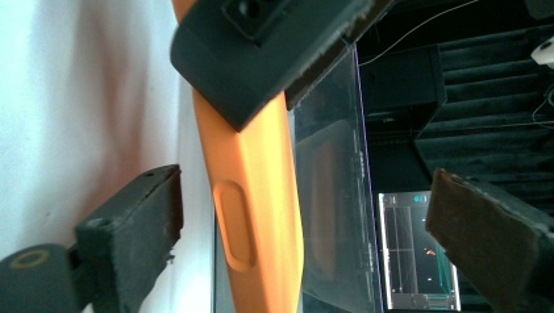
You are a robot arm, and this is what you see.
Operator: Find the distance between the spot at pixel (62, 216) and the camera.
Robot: 9.2 cm
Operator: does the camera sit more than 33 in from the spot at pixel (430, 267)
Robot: yes
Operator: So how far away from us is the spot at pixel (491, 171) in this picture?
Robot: 188.5 cm
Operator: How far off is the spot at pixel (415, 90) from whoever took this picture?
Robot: 134.6 cm
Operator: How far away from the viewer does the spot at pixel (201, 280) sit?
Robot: 16.6 cm
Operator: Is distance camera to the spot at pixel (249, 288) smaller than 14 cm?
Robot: yes
